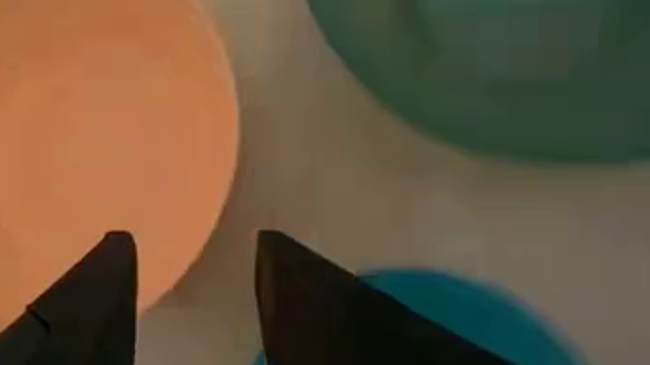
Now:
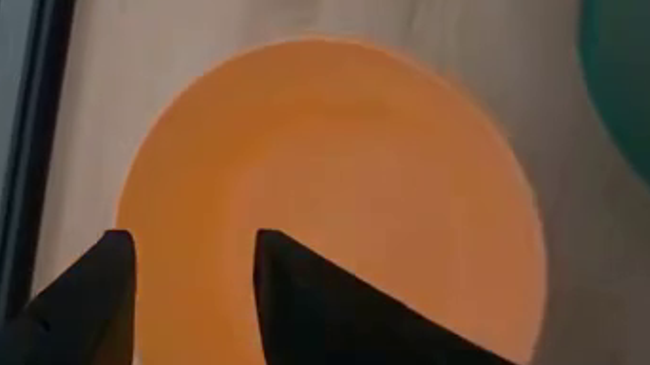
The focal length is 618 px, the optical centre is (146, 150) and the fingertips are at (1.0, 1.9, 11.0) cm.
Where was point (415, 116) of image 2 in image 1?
[170, 35]
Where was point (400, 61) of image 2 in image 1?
out of view
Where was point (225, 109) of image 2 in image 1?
[5, 14]
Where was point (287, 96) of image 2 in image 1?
[66, 8]
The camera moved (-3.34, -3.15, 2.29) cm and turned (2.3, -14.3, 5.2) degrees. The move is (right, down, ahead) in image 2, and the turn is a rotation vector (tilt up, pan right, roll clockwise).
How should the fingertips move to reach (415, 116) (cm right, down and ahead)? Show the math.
Same point in image 1: (170, 35)
Lens distortion: small
Corrected for the turn = (170, 35) rotated by (-2.3, 14.3, -5.2) degrees = (318, 48)
Shift in x = 318 - 415 = -97 px
Pixels from centre = 318 - 146 = 172 px
Depth = (focal length * move right - pixels from centre * move ahead) / shift = (618 * (-3.34) - 172 * 2.29) / (-97) = (-2064.12 - 393.88) / (-97) = -2458 / (-97) = 25.3 cm
Right of the camera = (x - centre x) * depth / focal length = (415 - 146) * 25.3 / 618 = 11.0 cm
Down from the camera = (y - centre y) * depth / focal length = (116 - 150) * 25.3 / 618 = -1.4 cm
Offset = (right, down, depth) - fingertips = (11.0, -1.4, 25.3) - (1.0, 1.9, 11.0) = (10.0, -3.3, 14.3) cm
Is that point where the fingertips would close? no
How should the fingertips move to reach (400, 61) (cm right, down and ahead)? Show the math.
Same point in image 1: out of view, so can't triangulate
Estimated depth ~ 22.3 cm
Right of the camera = (x - centre x) * depth / focal length = (400 - 146) * 22.3 / 618 = 9.2 cm
Down from the camera = (y - centre y) * depth / focal length = (61 - 150) * 22.3 / 618 = -3.2 cm
Offset = (right, down, depth) - fingertips = (9.2, -3.2, 22.3) - (1.0, 1.9, 11.0) = (8.2, -5.1, 11.3) cm
Is that point where the fingertips would close? no
